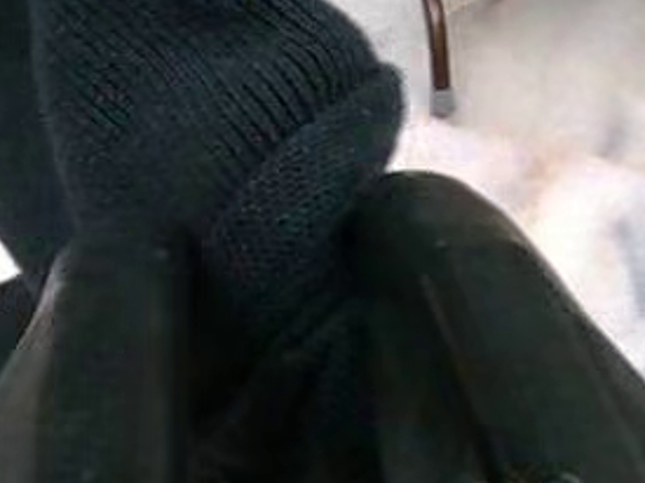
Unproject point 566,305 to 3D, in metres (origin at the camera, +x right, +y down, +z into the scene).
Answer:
(0.018, 0.005, 0.072)

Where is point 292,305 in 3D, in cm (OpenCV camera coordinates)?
(-0.3, 0.6, 8.8)

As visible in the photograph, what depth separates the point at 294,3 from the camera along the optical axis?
0.09m

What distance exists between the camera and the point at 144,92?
0.304ft

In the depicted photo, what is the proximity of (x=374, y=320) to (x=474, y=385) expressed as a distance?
0.02 meters

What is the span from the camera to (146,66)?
0.09m

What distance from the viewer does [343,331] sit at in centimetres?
8.8

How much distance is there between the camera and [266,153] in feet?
0.28

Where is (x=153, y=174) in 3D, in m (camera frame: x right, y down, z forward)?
(-0.017, -0.007, 0.091)

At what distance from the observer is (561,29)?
1.15 metres

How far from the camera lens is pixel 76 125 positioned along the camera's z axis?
0.317ft

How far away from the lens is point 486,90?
3.599ft

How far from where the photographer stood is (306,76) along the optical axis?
90mm
